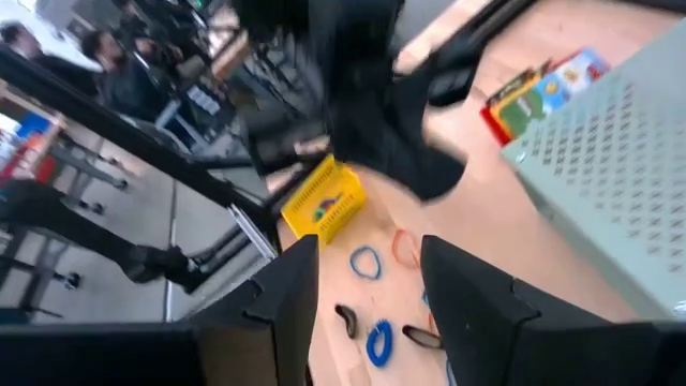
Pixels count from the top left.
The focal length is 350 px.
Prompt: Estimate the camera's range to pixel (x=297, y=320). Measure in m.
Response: About 0.075 m.

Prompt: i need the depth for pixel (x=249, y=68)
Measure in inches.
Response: Around 72.8 in.

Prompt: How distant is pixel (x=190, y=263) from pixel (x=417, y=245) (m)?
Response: Somewhere around 0.570 m.

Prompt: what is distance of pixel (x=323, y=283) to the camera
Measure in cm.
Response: The depth is 60.6 cm.

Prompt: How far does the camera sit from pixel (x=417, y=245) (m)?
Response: Pixel (x=417, y=245) sits about 0.531 m away.

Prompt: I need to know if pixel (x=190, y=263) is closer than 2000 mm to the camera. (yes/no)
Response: yes

